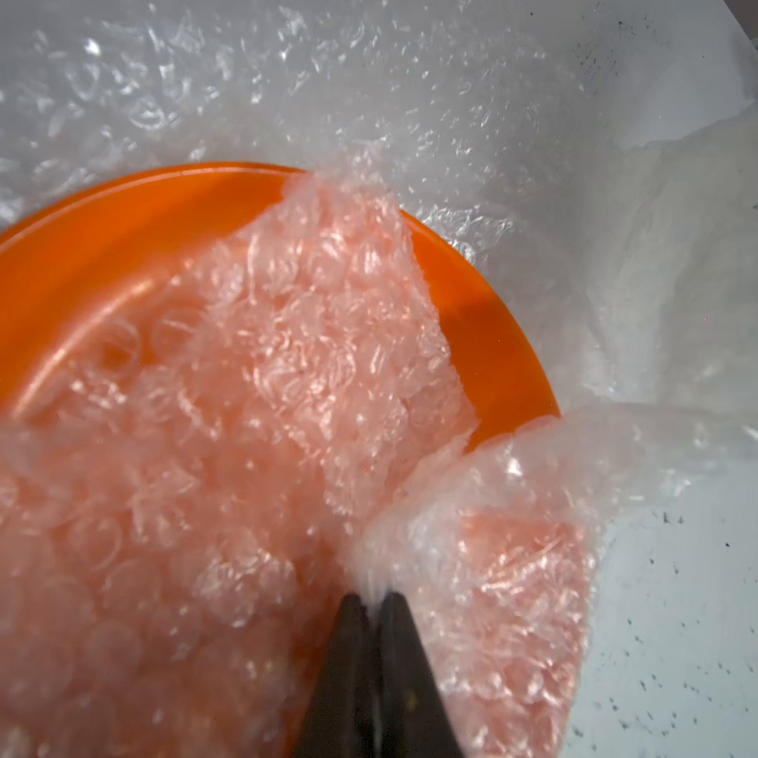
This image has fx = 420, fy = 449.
At which pixel can you see an orange plate, and how far away, in centimetres? Answer n/a if you can't see it.
Answer:
(42, 275), 9.2 centimeters
